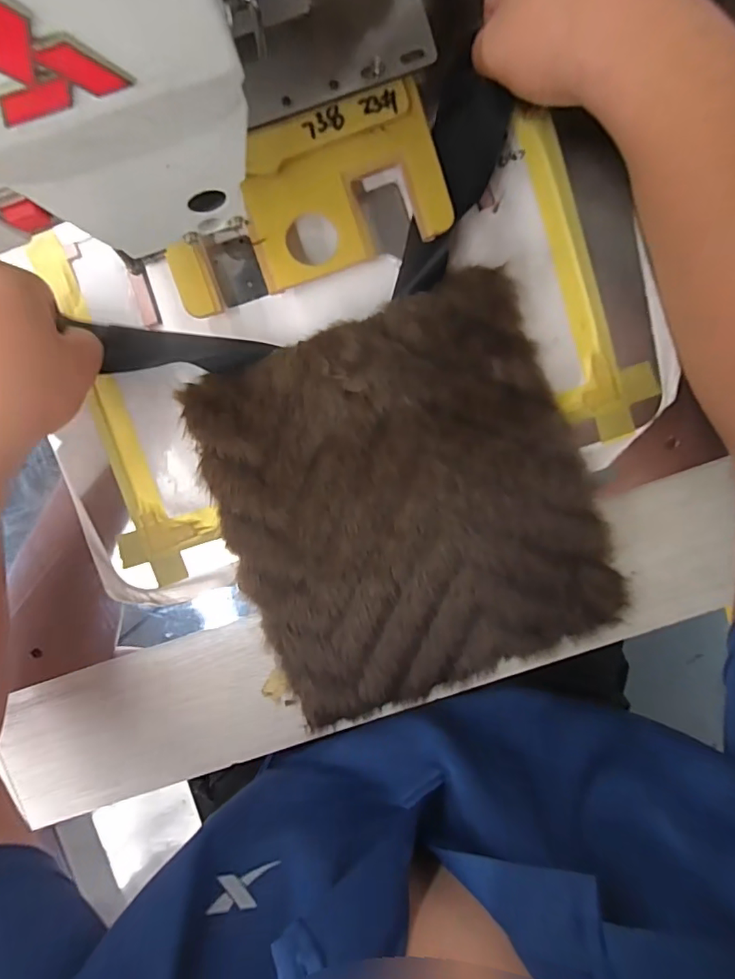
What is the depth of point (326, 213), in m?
0.296
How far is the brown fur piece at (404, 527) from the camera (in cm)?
32.9
